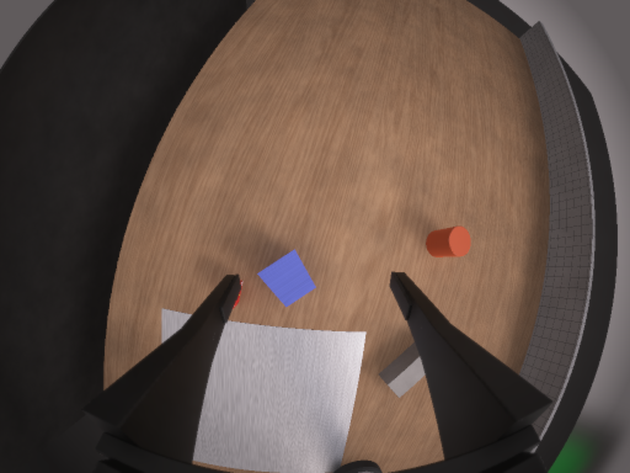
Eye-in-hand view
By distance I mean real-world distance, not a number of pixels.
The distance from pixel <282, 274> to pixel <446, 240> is 20 cm.
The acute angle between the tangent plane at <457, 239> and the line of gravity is 89°.
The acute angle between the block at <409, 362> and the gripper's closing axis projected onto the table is 37°.
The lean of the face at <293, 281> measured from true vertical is 42°.
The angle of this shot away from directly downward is 9°.
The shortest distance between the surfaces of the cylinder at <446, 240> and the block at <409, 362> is 12 cm.
